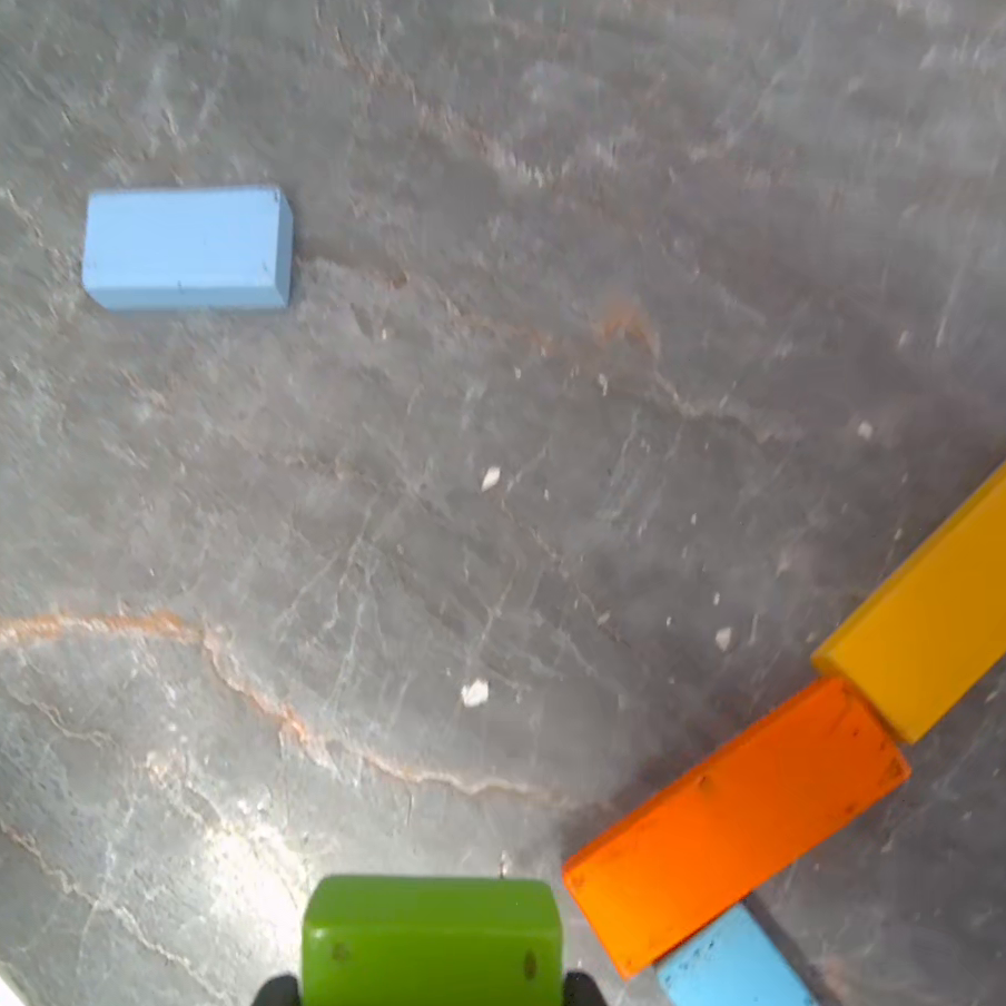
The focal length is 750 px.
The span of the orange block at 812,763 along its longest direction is 9.0 cm.
